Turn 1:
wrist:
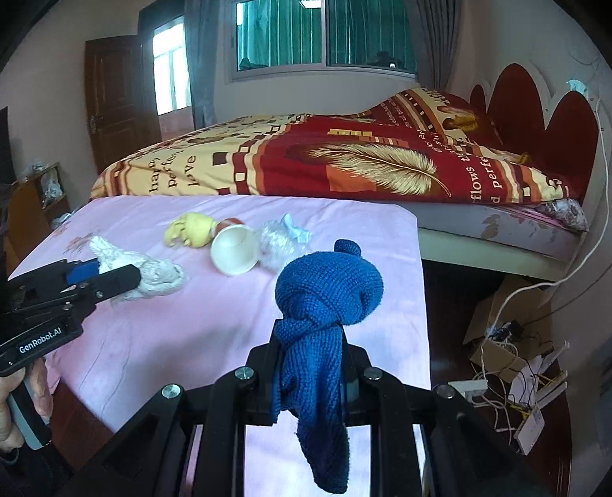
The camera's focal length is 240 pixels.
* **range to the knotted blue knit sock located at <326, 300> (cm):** 9.6
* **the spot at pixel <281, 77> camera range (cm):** 164.6
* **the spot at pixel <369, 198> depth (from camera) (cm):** 52.4
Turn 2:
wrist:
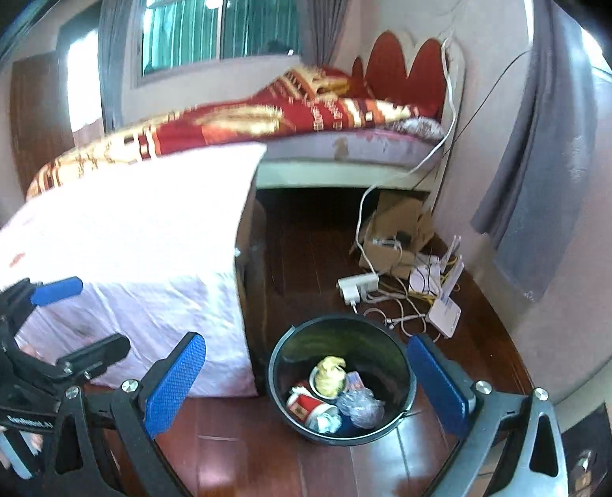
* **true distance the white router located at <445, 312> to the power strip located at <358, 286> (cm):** 31.0
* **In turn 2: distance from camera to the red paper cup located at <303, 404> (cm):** 37.8
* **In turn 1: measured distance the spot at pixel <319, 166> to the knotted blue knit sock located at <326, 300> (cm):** 48.4
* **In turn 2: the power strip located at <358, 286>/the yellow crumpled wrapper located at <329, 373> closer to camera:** yellow crumpled wrapper
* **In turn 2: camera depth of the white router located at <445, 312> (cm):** 67.8
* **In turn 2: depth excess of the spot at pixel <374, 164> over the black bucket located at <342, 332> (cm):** 37.3
